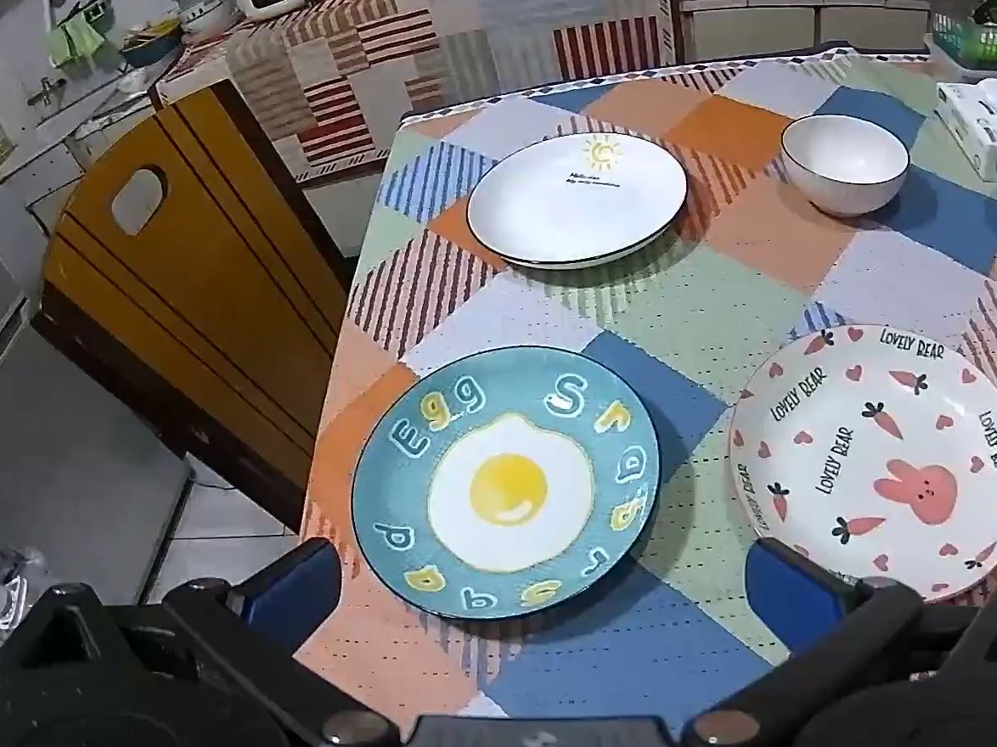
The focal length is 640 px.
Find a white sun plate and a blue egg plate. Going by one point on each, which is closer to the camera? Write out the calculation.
White sun plate: pixel (577, 202), depth: about 59.3 cm
Blue egg plate: pixel (505, 484), depth: about 41.8 cm
Depths: 41.8 < 59.3
Closer to the camera: blue egg plate
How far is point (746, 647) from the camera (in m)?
0.326
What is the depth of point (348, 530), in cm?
42.9
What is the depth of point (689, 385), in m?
0.445
